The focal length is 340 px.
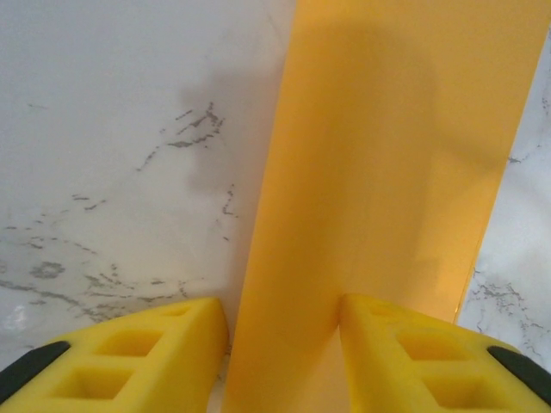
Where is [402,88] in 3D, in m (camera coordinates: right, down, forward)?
(0.035, -0.032, 0.090)

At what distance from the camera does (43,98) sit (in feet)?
0.212

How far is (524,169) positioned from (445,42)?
60 millimetres

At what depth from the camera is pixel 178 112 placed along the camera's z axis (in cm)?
7.4

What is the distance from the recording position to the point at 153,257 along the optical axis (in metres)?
0.080

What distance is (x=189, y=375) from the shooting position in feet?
0.235

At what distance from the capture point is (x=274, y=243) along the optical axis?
0.087 m

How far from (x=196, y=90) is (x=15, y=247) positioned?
50mm

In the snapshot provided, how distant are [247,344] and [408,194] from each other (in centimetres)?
6.3

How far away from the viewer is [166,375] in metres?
0.058

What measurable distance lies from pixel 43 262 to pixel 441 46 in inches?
4.44

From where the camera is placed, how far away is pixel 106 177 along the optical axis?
0.236 feet

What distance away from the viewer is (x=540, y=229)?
0.132 m

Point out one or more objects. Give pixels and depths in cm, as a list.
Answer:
- strip (387, 173): 9.5 cm

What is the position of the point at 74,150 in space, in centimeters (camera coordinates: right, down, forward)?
(-4.1, -1.1, 6.9)

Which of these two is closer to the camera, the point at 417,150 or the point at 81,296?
the point at 81,296

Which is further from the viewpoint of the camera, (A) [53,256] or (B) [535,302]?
(B) [535,302]

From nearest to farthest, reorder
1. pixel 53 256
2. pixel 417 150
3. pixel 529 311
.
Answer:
pixel 53 256, pixel 417 150, pixel 529 311
